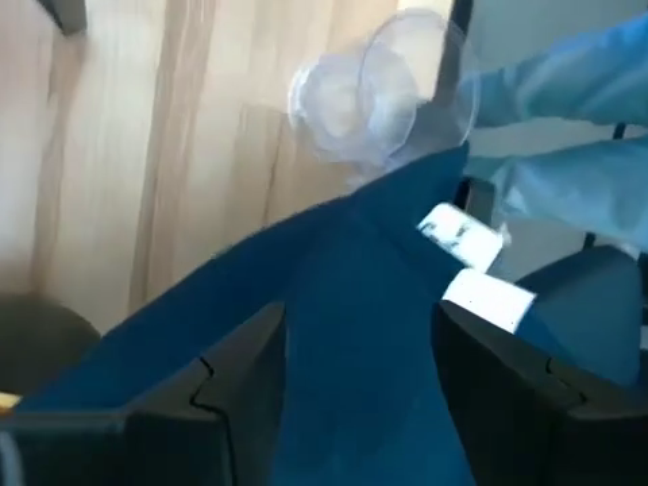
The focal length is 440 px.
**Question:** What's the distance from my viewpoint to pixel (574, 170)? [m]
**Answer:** 0.767 m.

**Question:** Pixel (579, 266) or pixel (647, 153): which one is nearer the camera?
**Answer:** Pixel (647, 153).

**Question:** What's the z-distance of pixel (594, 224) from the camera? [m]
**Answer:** 0.748 m.

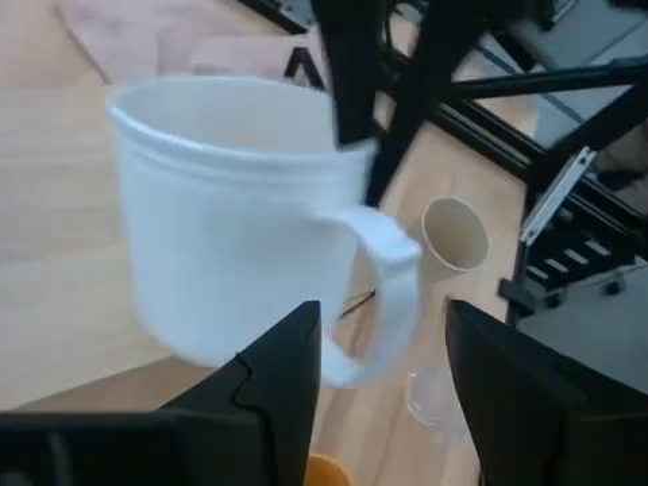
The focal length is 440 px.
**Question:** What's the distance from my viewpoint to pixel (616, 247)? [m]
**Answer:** 0.696 m.

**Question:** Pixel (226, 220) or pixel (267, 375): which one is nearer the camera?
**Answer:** Pixel (267, 375).

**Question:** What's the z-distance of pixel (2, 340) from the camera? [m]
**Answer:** 0.232 m.

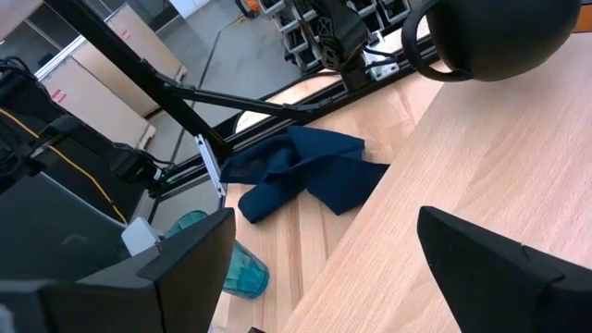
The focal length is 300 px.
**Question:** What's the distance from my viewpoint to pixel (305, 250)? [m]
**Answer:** 0.479 m.

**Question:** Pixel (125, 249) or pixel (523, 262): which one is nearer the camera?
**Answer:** Pixel (523, 262).

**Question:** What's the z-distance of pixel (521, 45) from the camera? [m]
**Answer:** 0.231 m.

